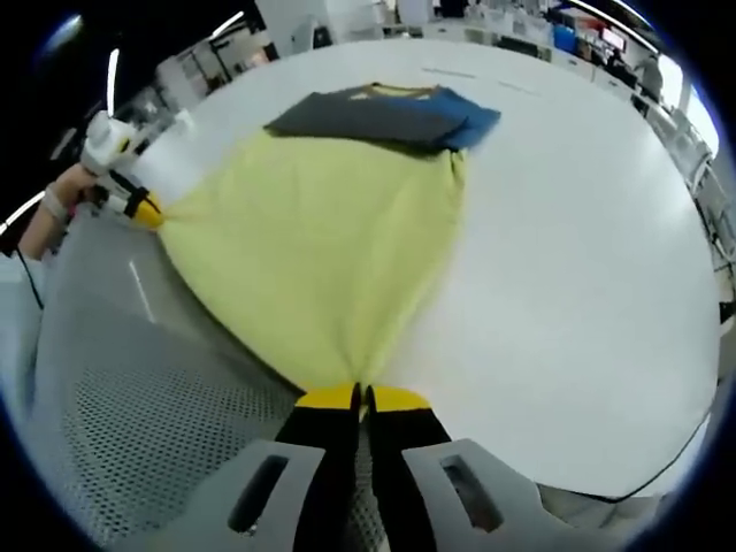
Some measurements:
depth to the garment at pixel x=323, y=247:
18.8 centimetres
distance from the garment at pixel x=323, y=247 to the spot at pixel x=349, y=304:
5.6 centimetres
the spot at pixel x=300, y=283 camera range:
17.4 centimetres
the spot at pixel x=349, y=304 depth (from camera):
15.5 centimetres
